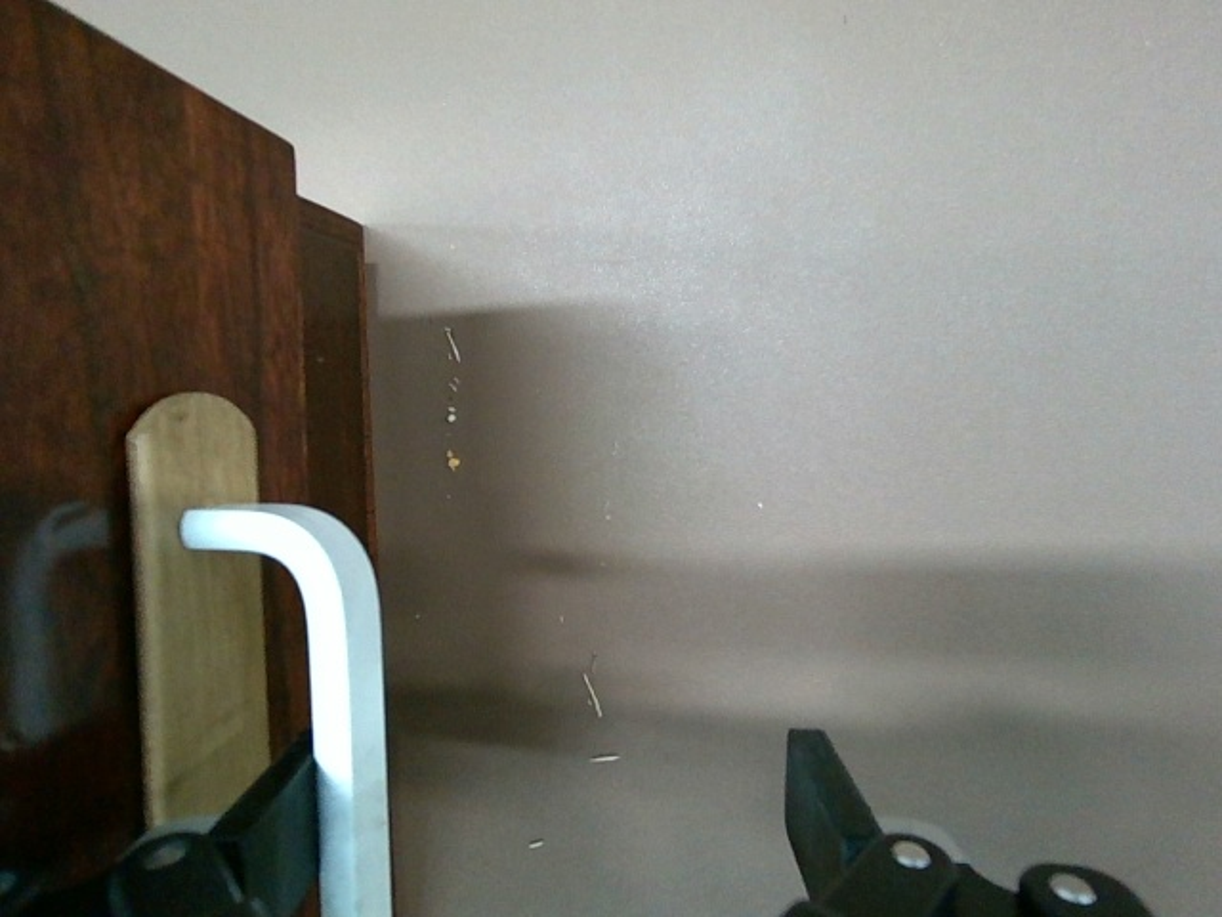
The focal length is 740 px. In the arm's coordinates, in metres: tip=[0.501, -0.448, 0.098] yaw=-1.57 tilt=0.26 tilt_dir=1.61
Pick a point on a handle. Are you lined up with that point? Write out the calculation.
Handle: pixel (348, 726)
Where the gripper would land: (666, 608)
Offset right in the image ≈ -0.027 m
Offset up in the image ≈ 0.019 m, after correcting for the viewing angle (in raw pixels, the point is below the landing spot)
Image right, in the arm's axes = (cos(yaw), sin(yaw)) = (cos(-1.57), sin(-1.57)) = (0.001, -1.000)
Image up, in the arm's axes = (-sin(yaw), cos(yaw)) = (1.000, 0.001)
Move = offset right × image right + offset up × image up = -0.027 × (0.001, -1.000) + 0.019 × (1.000, 0.001) = (0.019, 0.027) m
Goal = tip + move = (0.501, -0.448) + (0.019, 0.027) = (0.520, -0.421) m
Distance to move = √(0.019² + 0.027²) = 0.033 m
Lined up (within 0.02 m)? 0.033 ≥ 0.02, so no
